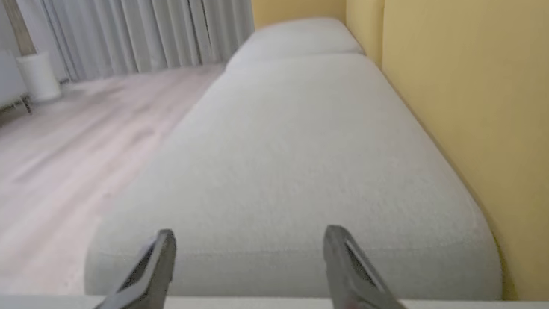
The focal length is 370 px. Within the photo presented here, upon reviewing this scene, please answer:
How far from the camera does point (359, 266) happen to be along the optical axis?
0.093m

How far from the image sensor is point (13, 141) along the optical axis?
209.8 cm

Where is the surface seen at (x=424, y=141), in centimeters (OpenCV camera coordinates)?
(25.0, -2.0, 64.7)

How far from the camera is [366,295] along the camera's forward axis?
0.262ft

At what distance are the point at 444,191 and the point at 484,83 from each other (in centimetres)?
16.3

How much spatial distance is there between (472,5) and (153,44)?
330.6 cm

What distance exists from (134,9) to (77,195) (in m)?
2.525

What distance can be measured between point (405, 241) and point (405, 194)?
80 mm

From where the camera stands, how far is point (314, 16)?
2503mm

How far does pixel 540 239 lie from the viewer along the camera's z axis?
40.9 cm

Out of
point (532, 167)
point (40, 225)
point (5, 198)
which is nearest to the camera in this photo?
point (532, 167)

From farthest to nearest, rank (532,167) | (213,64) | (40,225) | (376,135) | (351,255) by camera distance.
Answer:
(213,64)
(40,225)
(376,135)
(532,167)
(351,255)

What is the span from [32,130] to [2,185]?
850mm

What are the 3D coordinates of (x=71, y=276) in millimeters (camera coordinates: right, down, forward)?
(-548, 326, 917)

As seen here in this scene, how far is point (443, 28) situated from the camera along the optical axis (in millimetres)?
721

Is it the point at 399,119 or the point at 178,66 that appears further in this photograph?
the point at 178,66

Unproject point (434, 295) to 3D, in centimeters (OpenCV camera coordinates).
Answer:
(18.4, 16.2, 41.7)

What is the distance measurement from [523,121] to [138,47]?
355.4 centimetres

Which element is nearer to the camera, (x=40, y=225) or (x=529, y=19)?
(x=529, y=19)

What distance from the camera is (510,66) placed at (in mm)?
476

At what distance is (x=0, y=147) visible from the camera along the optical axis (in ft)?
6.633

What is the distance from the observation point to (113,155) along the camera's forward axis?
67.10 inches
